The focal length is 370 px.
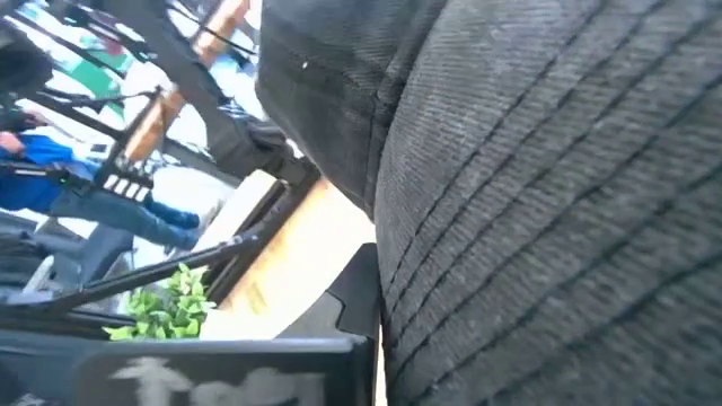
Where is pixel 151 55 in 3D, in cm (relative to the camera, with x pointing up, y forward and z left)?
(20.9, 51.4, 29.4)

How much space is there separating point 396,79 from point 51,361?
0.486 metres

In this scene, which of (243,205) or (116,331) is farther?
(243,205)

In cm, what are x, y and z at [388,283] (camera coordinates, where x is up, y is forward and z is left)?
(-1.7, 7.9, -0.6)

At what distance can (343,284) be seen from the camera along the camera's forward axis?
7.8 centimetres

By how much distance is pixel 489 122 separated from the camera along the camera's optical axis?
6.3 centimetres

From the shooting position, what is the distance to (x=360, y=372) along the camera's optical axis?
3.6cm

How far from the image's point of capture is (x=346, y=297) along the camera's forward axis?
0.072 m

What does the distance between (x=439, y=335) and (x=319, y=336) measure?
0.021 metres

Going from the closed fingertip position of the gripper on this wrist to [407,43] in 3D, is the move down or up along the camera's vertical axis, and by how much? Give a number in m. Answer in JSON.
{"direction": "up", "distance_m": 0.059}

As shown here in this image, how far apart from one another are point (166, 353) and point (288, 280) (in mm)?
540

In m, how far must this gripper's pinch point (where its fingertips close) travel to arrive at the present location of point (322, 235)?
0.445

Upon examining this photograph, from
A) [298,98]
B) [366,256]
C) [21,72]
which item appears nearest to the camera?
[366,256]

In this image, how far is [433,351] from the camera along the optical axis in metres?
0.063

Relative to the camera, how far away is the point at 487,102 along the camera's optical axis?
64 millimetres

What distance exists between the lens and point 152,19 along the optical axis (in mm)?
490

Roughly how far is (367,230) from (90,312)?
1.304 ft

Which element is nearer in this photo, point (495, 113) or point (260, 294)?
point (495, 113)

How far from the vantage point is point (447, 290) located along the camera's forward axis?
0.064 metres

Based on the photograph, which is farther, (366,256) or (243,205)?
(243,205)

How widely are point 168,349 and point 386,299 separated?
0.165ft

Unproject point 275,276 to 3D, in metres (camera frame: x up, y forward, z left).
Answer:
(-0.115, 0.579, 0.133)

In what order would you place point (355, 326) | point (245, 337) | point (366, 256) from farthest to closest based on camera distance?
1. point (245, 337)
2. point (366, 256)
3. point (355, 326)

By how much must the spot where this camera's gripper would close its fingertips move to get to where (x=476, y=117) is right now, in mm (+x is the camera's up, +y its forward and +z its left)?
(34, -44, -10)

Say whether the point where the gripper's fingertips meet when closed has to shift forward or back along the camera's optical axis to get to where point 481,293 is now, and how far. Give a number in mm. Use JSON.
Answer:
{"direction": "back", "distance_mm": 51}

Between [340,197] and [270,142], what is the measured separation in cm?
12.9

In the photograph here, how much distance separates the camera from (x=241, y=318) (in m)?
0.591
